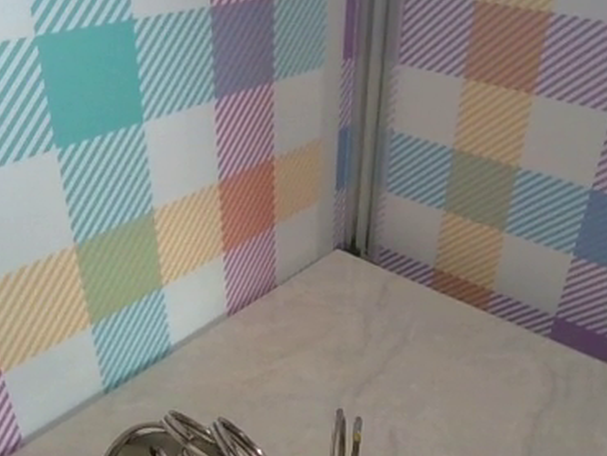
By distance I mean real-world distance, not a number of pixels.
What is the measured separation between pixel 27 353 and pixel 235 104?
1.016 ft

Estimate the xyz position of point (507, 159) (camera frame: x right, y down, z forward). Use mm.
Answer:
(244, -81, 765)

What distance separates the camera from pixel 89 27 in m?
0.52

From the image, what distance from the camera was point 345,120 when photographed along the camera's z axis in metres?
0.84

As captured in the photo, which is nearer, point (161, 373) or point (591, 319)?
point (161, 373)

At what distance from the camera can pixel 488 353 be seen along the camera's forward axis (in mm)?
702

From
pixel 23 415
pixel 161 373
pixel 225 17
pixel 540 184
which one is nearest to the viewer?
pixel 23 415

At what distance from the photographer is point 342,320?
0.75 meters

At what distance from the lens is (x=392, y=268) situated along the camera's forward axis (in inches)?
36.87

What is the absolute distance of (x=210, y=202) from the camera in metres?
0.69

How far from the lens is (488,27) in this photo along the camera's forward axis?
0.73 m

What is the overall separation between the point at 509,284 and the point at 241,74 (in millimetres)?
429

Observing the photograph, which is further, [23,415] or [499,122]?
[499,122]

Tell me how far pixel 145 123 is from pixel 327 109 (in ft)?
0.92

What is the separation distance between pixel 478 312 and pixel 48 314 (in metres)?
0.48

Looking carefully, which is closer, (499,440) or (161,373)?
(499,440)

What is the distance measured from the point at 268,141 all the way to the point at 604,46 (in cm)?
36.7

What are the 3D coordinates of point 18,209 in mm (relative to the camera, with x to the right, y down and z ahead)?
(-223, -14, 515)

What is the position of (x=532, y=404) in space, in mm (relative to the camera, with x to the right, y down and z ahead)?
(232, 179, 633)

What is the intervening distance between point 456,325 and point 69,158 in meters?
0.46

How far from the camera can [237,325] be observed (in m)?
0.74

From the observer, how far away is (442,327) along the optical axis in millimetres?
745

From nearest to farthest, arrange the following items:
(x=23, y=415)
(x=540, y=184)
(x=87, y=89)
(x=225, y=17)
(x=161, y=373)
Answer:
(x=87, y=89) → (x=23, y=415) → (x=225, y=17) → (x=161, y=373) → (x=540, y=184)
